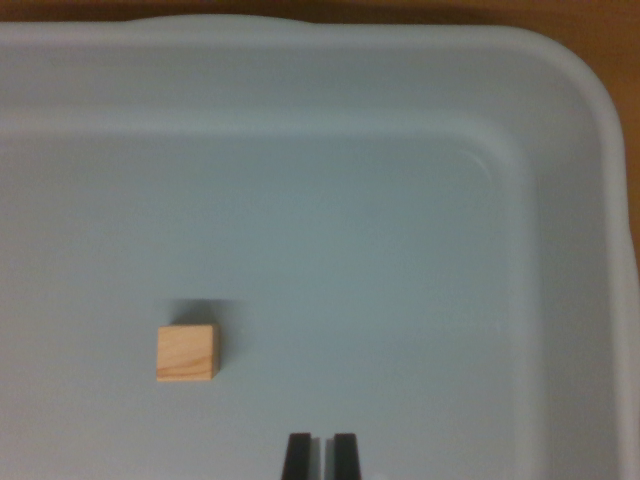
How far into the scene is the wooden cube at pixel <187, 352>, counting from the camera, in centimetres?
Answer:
49.3 centimeters.
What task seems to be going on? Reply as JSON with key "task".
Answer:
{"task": "picking up a block"}
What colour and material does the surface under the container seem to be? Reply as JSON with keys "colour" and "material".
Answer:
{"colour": "brown", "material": "wood"}
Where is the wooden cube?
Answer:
in the pale tray
